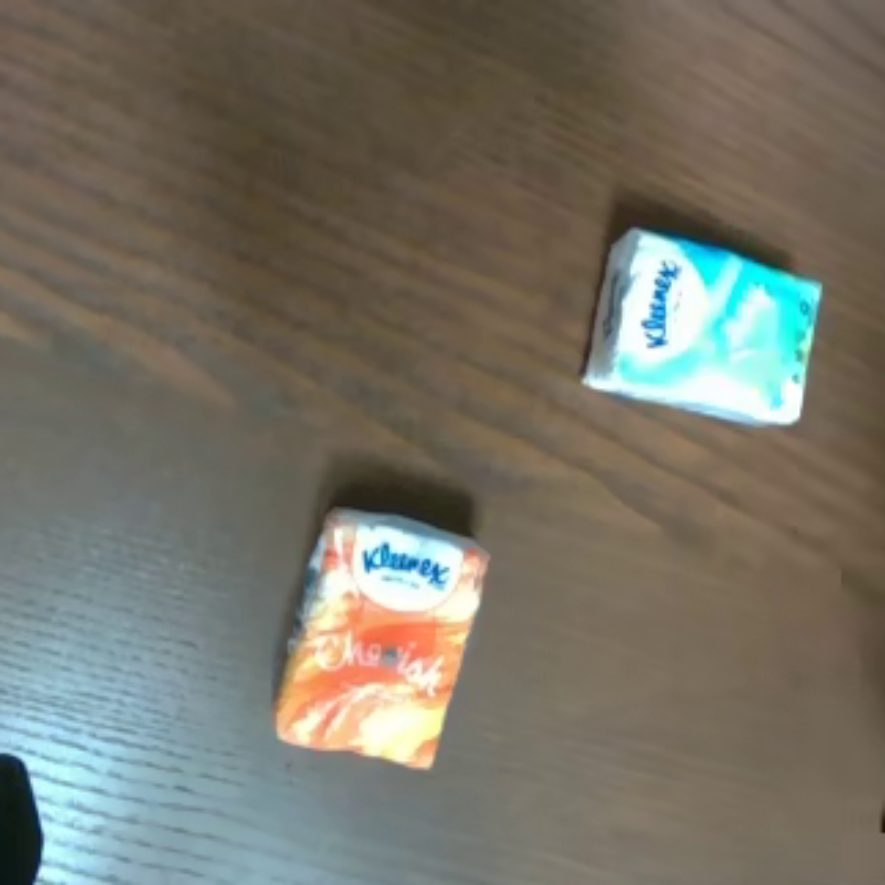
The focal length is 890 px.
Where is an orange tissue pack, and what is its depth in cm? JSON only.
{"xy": [379, 637], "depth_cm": 28.1}
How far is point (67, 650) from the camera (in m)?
0.284
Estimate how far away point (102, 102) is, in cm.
27.6
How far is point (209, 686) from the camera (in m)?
0.296
